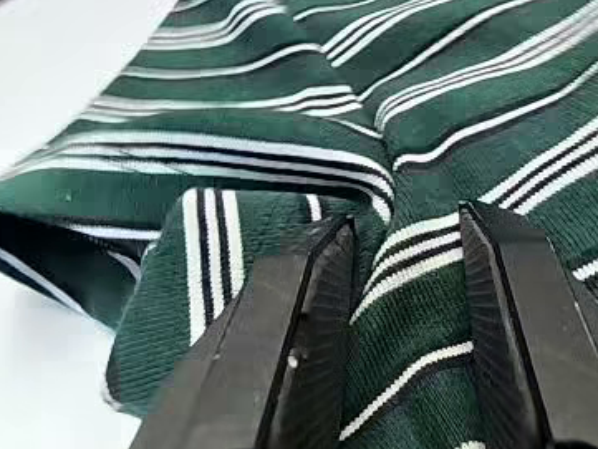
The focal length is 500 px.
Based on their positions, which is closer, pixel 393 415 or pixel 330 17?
pixel 393 415

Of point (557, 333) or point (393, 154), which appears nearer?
point (557, 333)

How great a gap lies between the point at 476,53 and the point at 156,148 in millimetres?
92

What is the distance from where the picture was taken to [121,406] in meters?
0.101

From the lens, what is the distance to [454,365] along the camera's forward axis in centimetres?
8.4

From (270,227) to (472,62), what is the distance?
0.075 meters

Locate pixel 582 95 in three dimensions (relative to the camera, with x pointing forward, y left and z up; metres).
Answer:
(0.109, -0.066, 0.030)

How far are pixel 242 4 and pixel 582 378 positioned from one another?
0.205 m

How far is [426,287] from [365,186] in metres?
0.027

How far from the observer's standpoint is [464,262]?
3.50 inches

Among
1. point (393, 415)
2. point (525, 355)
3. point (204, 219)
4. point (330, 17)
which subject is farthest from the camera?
point (330, 17)

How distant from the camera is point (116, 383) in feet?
0.337

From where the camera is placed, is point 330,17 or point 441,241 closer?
point 441,241

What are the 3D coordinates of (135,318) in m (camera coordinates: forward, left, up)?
(0.107, 0.032, -0.019)

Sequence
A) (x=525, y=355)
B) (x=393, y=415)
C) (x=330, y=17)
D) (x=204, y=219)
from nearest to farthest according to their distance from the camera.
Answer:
(x=525, y=355), (x=393, y=415), (x=204, y=219), (x=330, y=17)

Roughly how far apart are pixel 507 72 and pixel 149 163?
9.7 centimetres

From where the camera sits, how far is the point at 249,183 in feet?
0.402

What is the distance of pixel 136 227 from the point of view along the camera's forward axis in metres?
0.126

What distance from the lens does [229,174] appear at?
0.127m

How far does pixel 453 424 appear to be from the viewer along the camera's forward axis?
3.08 inches

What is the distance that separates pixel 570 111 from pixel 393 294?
61mm

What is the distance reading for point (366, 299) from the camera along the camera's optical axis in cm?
9.6

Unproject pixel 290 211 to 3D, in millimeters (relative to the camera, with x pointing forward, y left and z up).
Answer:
(113, 2, 3)
